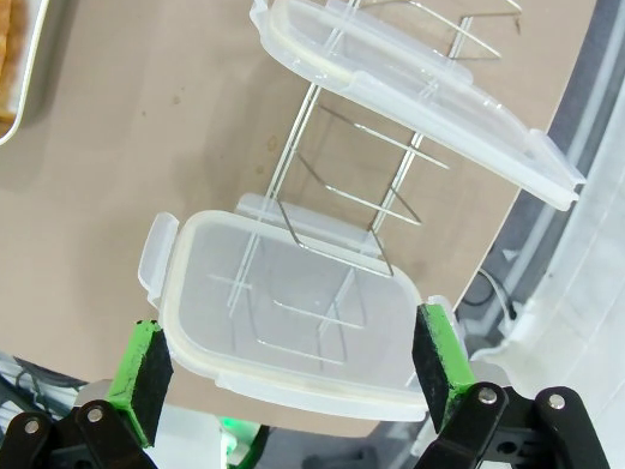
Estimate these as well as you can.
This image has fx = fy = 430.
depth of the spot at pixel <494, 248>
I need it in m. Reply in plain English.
Maybe 1.50 m.
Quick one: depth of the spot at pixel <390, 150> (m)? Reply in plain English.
0.34 m or so.
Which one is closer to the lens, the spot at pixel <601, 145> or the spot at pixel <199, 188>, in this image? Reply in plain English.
I'd say the spot at pixel <199, 188>.
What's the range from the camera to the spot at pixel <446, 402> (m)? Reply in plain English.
Roughly 0.10 m from the viewpoint.
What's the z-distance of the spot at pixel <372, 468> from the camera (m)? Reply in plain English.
Looks like 1.79 m.
